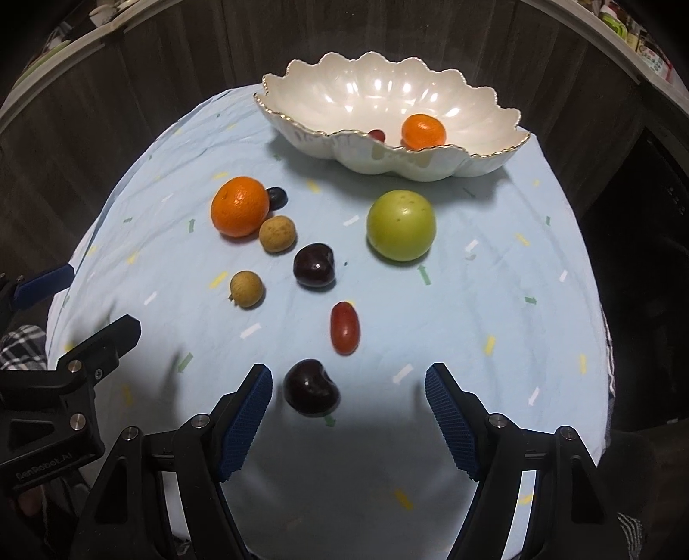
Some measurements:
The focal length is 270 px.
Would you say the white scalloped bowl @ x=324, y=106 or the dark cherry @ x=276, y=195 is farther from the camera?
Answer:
the white scalloped bowl
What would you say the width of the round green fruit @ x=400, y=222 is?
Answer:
0.045 m
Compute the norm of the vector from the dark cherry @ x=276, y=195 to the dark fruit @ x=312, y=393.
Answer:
0.157 m
